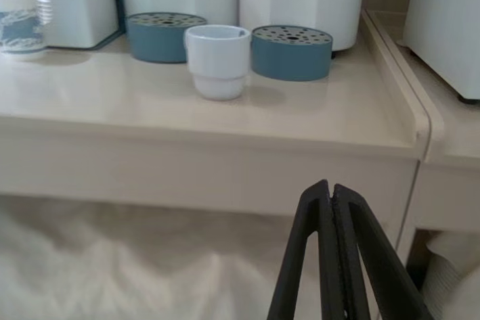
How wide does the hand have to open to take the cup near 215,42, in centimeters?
About 7.1 cm.

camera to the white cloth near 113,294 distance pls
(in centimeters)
About 73.6 cm.

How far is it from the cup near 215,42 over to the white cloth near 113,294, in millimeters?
About 461 mm.

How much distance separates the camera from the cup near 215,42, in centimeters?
About 49.2 cm.

